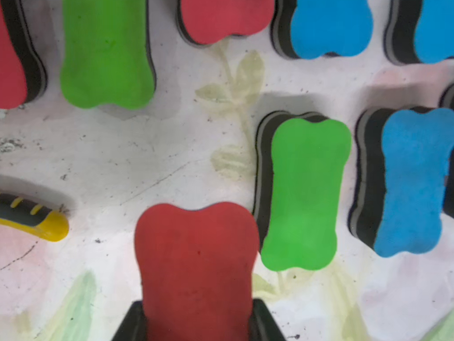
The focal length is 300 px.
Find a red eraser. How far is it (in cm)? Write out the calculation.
Pixel: (198, 248)
Edge pixels: (144, 312), (251, 312)
Apparent span = 251 - 144 = 107 px
Physical span ≈ 3.2 cm
Distance from the camera = focal length * physical span / apparent span = 300 * 3.2 / 107 = 9.0 cm
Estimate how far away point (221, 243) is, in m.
0.091
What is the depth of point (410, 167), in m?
0.145
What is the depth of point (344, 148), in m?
0.139
